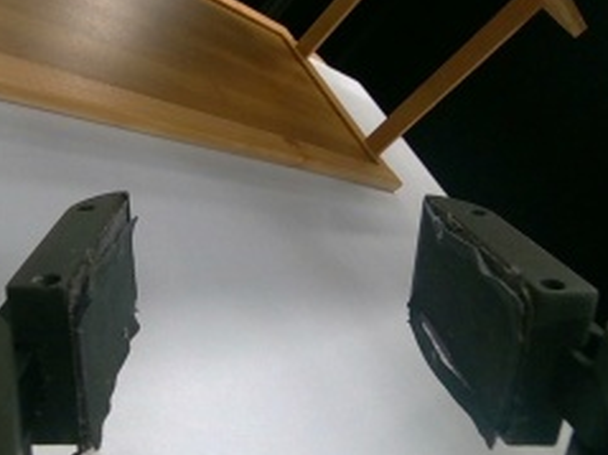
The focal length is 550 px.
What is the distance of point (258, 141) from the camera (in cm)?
35.3

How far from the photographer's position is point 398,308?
363 millimetres

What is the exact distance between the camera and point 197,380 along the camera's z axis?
0.649 ft

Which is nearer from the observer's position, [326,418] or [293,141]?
[326,418]

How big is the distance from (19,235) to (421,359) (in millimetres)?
244

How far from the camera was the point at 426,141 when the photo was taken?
1.38 metres

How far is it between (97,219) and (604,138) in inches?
49.99

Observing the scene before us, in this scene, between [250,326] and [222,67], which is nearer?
[250,326]

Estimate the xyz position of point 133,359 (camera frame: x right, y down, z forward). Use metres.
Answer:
(-0.059, 0.045, 0.183)

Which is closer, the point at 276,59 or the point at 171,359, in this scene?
the point at 171,359

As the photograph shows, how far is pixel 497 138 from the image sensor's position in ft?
4.24

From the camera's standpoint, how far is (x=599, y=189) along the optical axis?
3.878ft

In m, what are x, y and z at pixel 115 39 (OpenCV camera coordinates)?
(-0.111, -0.110, 0.315)

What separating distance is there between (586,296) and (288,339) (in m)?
0.19

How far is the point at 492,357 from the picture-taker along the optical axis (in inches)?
3.54

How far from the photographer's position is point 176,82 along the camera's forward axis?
1.105 feet

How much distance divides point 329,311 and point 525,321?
0.723ft

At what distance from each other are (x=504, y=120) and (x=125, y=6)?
1.09m

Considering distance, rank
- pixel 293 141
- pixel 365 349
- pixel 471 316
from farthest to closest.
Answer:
pixel 293 141
pixel 365 349
pixel 471 316

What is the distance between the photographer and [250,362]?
0.23 meters

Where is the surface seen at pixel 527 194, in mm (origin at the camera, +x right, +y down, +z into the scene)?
(477, -70, 1253)

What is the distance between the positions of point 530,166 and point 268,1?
1.03 metres

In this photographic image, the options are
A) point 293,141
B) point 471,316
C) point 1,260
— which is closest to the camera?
point 471,316
